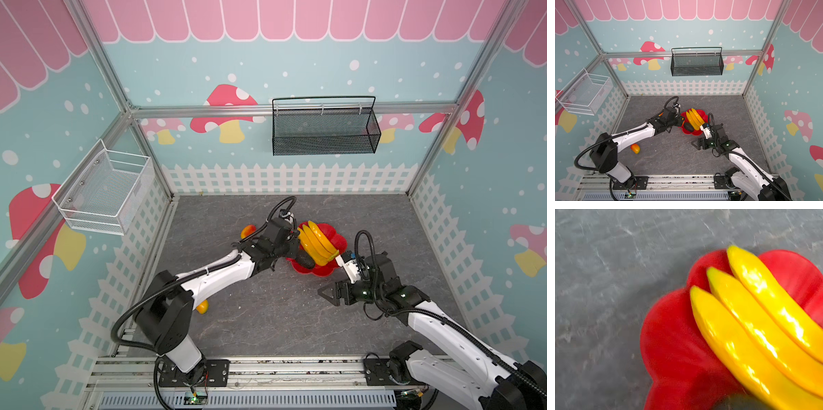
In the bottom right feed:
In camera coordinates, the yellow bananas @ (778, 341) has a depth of 24 centimetres.
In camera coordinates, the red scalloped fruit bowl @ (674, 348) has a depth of 23 centimetres.
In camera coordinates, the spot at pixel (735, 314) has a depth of 23 centimetres.
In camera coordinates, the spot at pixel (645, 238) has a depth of 32 centimetres.
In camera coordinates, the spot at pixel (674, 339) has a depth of 24 centimetres.
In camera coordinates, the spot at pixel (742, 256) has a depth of 25 centimetres.
